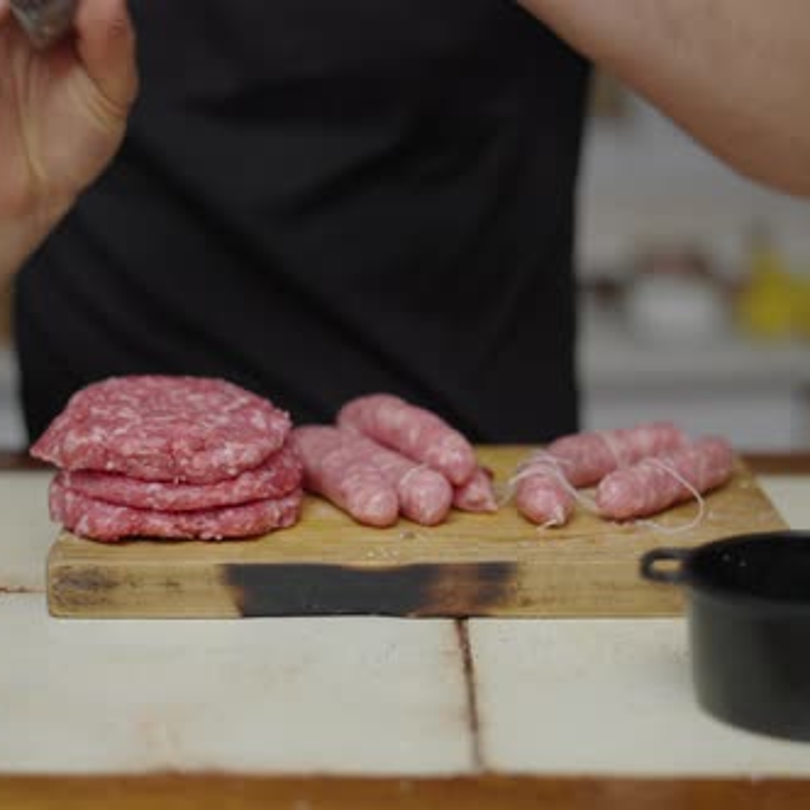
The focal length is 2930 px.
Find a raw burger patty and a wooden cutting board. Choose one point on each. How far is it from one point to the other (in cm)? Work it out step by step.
Raw burger patty: pixel (164, 430), depth: about 138.1 cm
Wooden cutting board: pixel (401, 564), depth: about 134.6 cm
Offset across the image: about 12.7 cm
Depth offset = 138.1 - 134.6 = 3.5 cm
Straight-line distance = sqrt(offset across the image^2 + depth offset^2) = sqrt(12.7^2 + 3.5^2) = 13.2 cm
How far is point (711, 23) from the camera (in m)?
1.496
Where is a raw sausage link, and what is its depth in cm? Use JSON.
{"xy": [398, 476], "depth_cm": 141.1}
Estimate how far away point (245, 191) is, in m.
1.703
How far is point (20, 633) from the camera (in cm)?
133.1
